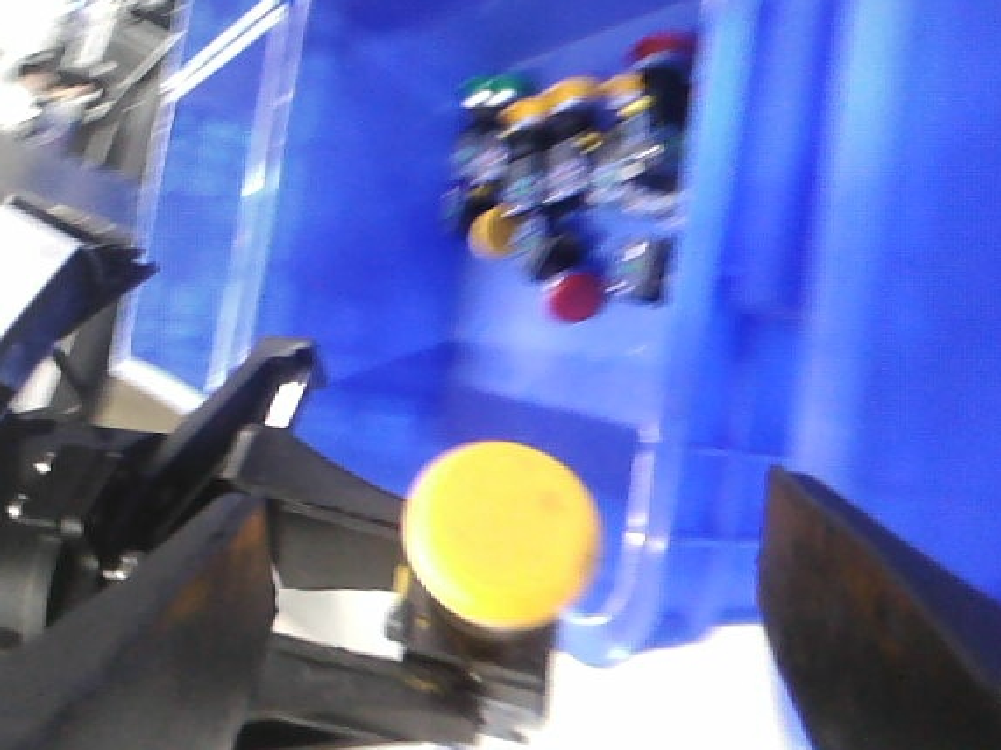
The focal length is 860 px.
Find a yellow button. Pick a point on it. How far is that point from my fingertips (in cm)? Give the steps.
Where the fingertips would meet: pixel (519, 548), depth ≈ 11.7 cm
Yellow button: pixel (500, 524), depth ≈ 16.4 cm
Forward = object depth - fingertip depth = 16.4 - 11.7 = 4.7 cm
Right of the fingertips ≈ -0.2 cm
Down from the fingertips ≈ 0.9 cm
Straight-line distance = √(forward² + right² + down²) = √(4.7² + (-0.2)² + 0.9²) = 4.8 cm
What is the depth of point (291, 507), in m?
0.21
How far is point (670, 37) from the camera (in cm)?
48.7
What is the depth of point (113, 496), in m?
0.20
